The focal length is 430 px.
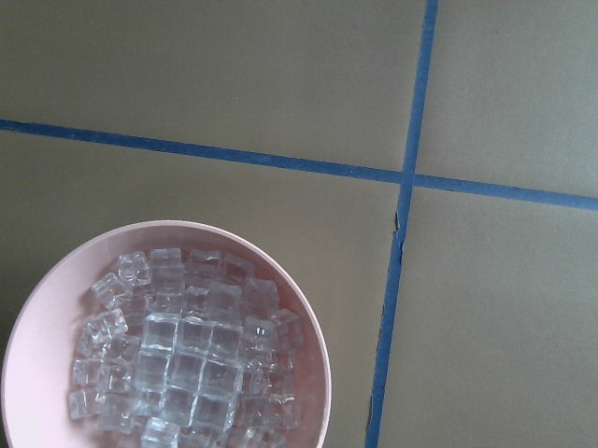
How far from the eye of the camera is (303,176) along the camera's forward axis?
14.38 inches

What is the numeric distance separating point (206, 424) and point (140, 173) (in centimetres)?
20.9

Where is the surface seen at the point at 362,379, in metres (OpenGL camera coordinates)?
(0.050, -0.128, -0.352)

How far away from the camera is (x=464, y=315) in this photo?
1.154 feet

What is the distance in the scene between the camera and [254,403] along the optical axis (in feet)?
1.00

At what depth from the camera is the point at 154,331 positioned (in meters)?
0.31

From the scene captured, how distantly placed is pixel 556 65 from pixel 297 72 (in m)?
0.22

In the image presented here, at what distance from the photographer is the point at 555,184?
35.5 centimetres

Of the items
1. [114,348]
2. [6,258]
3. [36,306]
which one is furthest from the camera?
[6,258]

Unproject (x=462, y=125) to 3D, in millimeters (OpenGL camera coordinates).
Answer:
(135, 81, -362)

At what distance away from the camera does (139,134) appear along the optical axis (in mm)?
374

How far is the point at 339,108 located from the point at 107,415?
0.30 metres

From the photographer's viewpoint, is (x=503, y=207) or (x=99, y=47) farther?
(x=99, y=47)

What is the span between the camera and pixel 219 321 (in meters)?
0.31

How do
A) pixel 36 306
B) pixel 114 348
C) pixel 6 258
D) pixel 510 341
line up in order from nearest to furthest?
pixel 36 306 < pixel 114 348 < pixel 510 341 < pixel 6 258

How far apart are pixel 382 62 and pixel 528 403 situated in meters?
0.30

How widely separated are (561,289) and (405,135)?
17.8 centimetres

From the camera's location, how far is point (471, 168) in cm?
35.9

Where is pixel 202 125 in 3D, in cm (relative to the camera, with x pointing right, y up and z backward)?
(-8.4, 8.4, -37.2)

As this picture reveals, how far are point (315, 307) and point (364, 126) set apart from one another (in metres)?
0.16

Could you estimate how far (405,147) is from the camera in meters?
0.36

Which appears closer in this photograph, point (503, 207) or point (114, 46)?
point (503, 207)
